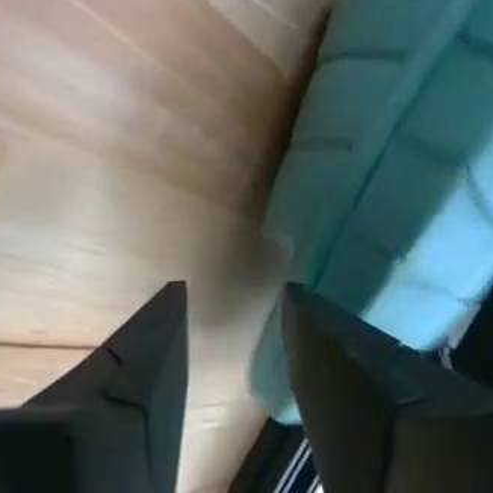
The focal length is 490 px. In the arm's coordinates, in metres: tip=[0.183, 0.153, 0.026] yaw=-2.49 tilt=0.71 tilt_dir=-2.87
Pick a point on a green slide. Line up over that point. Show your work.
Green slide: at (445, 145)
Where the gripper would land: (152, 225)
Gap right in the picture ≈ 0.041 m
Gap up in the picture ≈ 0.031 m
Picture right, in the arm's axes = (cos(yaw), sin(yaw)) = (cos(-2.49), sin(-2.49)) = (-0.795, -0.606)
Picture up, in the arm's axes = (-sin(yaw), cos(yaw)) = (0.606, -0.795)
Move = gap right × picture right + gap up × picture up = 0.041 × (-0.795, -0.606) + 0.031 × (0.606, -0.795) = (-0.014, -0.049) m
Goal = tip + move = (0.183, 0.153) + (-0.014, -0.049) = (0.169, 0.104) m
Distance to move = √((-0.014)² + (-0.049)²) = 0.051 m
Lined up already (within 0.02 m)? 0.051 ≥ 0.02, so no
